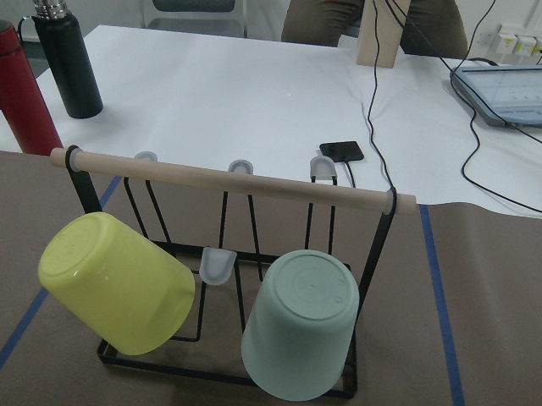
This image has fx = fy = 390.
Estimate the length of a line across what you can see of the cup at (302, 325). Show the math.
Real span ~ 6.4 cm
Edges: (252, 309), (350, 341)
Span in the image = sqrt((350 - 252)**2 + (341 - 309)**2) = 103 px
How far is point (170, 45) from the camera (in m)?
1.046
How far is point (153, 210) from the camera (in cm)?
48.7
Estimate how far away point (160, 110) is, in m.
0.825
